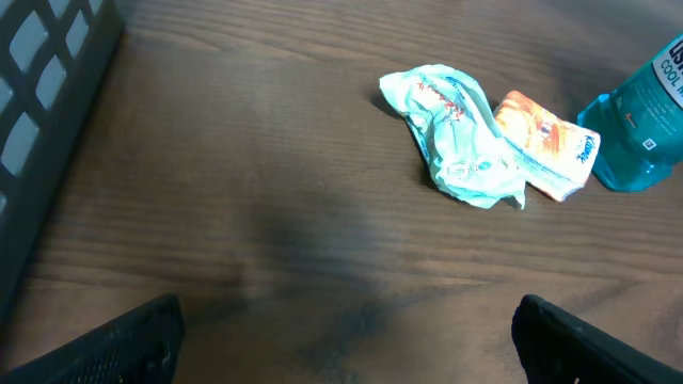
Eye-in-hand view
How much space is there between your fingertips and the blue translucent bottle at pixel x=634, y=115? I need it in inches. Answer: The distance separating the blue translucent bottle at pixel x=634, y=115 from the fingertips is 10.4 inches.
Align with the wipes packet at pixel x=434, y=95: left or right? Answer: The side of the gripper that the wipes packet at pixel x=434, y=95 is on is the right.
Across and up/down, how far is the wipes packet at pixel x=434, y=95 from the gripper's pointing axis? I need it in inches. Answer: To center the wipes packet at pixel x=434, y=95 on the tool axis, the gripper moves 2.4 inches right and 1.2 inches up.
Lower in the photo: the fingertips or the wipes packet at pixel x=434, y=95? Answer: The fingertips are lower in the photo.
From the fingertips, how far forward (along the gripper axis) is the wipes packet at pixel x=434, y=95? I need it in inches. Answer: The forward offset of the wipes packet at pixel x=434, y=95 from the gripper's fingertips along the gripper's axis is 6.4 inches.
